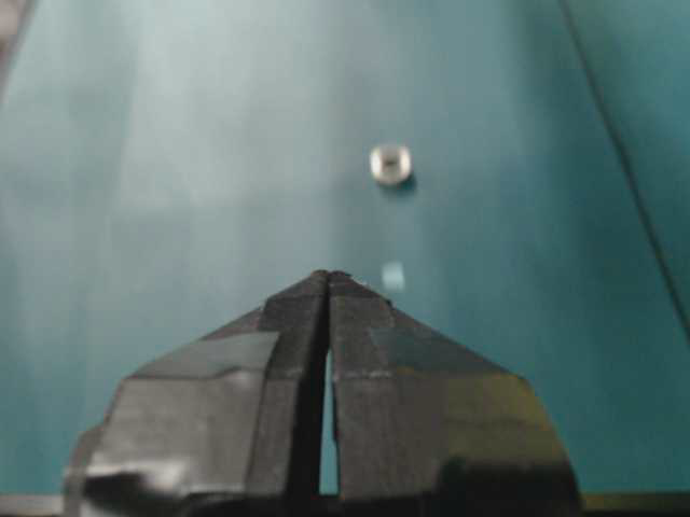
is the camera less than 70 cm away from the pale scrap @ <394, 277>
yes
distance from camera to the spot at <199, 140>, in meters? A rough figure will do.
0.47
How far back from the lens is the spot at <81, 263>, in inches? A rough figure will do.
17
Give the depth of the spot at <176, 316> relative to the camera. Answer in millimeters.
401
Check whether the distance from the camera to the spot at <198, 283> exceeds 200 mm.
yes
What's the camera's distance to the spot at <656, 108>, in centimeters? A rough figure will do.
43
